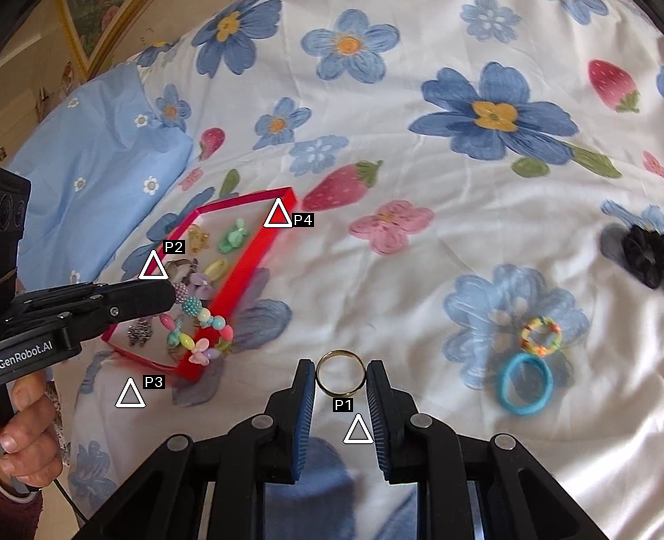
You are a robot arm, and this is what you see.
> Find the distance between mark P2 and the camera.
Roughly 388 millimeters from the viewpoint.
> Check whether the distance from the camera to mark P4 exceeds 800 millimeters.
nope
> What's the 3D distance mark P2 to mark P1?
Approximately 401 millimeters.
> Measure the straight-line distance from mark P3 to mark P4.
~275 millimeters
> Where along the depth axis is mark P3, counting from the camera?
I'd estimate 212 millimeters.
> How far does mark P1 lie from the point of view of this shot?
Somewhere near 143 millimeters.
